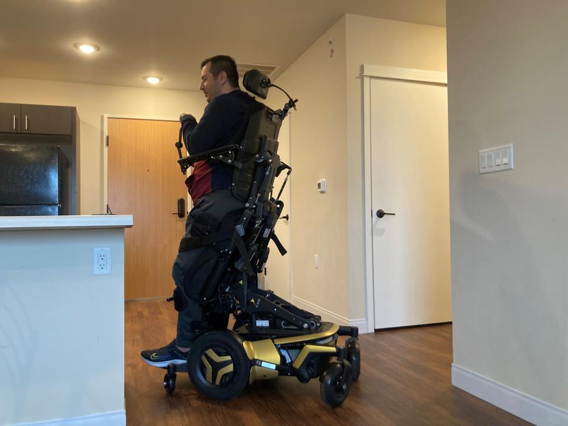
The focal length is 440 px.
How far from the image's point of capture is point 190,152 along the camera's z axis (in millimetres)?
2178

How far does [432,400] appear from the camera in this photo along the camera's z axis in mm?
2061

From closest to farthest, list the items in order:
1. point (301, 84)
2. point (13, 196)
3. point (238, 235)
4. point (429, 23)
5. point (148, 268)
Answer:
point (238, 235) → point (13, 196) → point (429, 23) → point (301, 84) → point (148, 268)

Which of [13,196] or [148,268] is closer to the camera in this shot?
[13,196]

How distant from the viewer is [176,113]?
5.20 meters

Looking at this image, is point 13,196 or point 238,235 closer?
point 238,235

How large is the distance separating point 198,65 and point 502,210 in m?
3.37

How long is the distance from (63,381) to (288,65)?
3.60 meters

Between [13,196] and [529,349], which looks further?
[13,196]

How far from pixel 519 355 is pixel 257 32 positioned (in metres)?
2.98

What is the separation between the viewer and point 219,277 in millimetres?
2041

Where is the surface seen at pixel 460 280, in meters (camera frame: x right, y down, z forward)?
(0.89, 0.34, 2.22)

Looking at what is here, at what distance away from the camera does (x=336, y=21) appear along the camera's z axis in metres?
3.44

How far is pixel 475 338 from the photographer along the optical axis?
6.98 ft

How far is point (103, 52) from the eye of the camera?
402 cm

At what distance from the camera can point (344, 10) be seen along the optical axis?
326cm

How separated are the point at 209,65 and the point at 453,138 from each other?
1.33 metres

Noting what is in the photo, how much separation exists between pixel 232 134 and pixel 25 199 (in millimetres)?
1774

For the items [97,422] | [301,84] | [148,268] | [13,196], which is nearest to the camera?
[97,422]

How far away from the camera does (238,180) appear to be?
206 cm

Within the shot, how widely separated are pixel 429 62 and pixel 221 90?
2.01m

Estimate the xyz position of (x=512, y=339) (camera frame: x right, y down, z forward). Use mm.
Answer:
(993, 551, 1914)

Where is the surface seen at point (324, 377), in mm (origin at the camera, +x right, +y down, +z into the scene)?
(176, 712, 1910)
